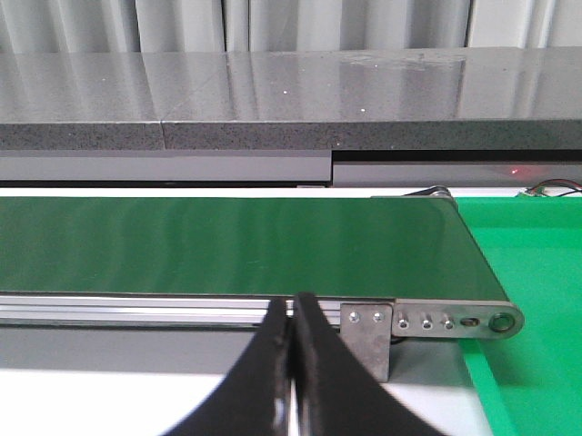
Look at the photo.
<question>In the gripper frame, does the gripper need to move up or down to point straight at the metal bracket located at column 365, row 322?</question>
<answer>down</answer>
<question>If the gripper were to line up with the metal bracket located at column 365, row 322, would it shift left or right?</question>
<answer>right</answer>
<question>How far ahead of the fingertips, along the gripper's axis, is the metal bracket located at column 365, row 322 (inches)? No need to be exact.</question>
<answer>6</answer>
